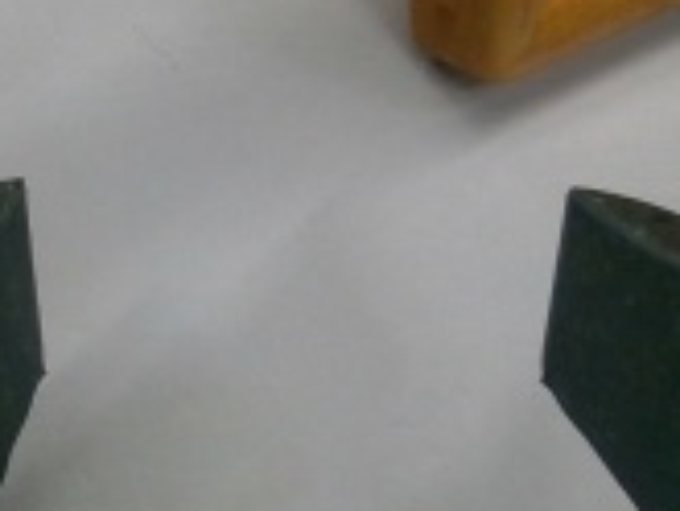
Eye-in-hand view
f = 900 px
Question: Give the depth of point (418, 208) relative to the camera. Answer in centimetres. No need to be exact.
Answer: 15

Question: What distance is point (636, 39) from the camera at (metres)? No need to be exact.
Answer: 0.19

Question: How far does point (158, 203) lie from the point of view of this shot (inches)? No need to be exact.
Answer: 5

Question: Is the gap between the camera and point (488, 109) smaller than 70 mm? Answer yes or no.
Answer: No

